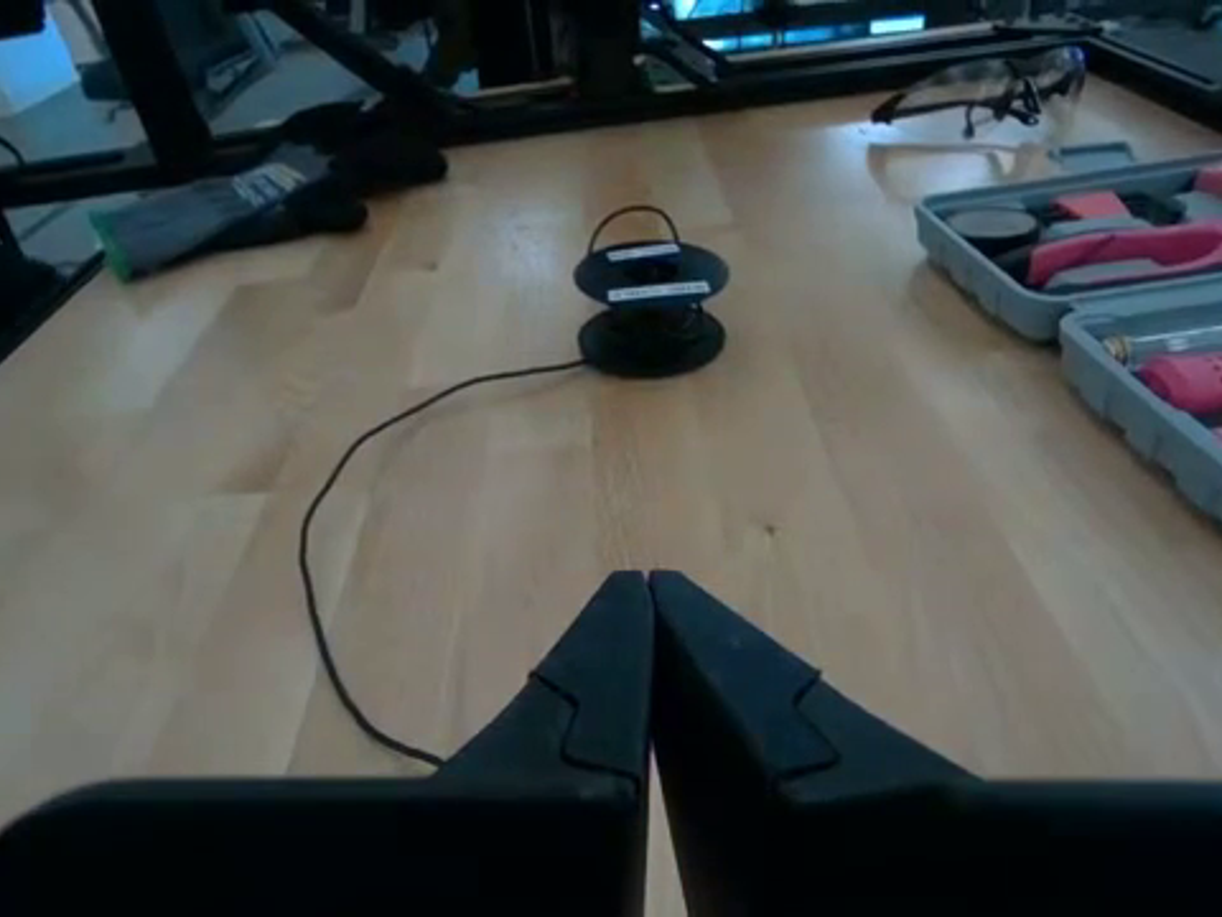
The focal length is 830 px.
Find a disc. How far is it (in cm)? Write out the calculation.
Location: (642, 345)
Endpoints: (581, 346), (724, 342)
Span in pixels = √((724 − 581)² + (346 − 342)²) = 143 px
Real span ≈ 6.4 cm
Depth = focal length × real span ÷ span in pixels = 830 × 6.4 ÷ 143 = 37.1 cm
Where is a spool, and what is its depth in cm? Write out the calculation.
Location: (653, 278)
Endpoints: (581, 292), (719, 292)
Span in pixels = 719 − 581 = 138 px
Real span ≈ 5.8 cm
Depth = focal length × real span ÷ span in pixels = 830 × 5.8 ÷ 138 = 34.9 cm
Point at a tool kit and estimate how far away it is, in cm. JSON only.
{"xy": [1185, 266], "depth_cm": 33.6}
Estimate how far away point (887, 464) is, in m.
0.296
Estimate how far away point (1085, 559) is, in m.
0.250
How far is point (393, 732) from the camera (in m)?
0.233
